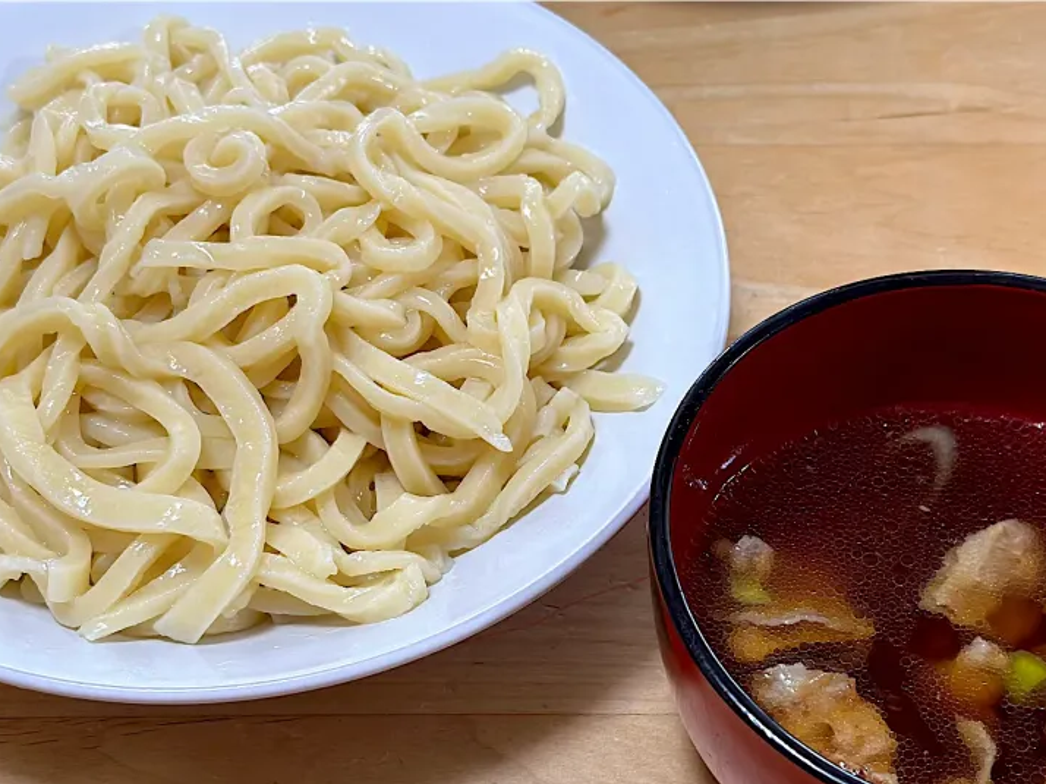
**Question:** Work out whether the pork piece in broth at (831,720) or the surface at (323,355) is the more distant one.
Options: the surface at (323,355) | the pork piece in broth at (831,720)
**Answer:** the surface at (323,355)

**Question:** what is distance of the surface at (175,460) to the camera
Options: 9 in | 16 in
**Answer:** 16 in

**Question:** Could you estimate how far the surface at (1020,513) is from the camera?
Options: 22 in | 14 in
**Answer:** 14 in

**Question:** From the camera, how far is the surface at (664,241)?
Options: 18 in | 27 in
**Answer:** 18 in

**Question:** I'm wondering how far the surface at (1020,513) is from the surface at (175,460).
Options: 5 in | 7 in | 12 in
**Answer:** 7 in

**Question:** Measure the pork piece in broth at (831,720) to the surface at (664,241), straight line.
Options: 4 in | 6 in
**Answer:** 6 in

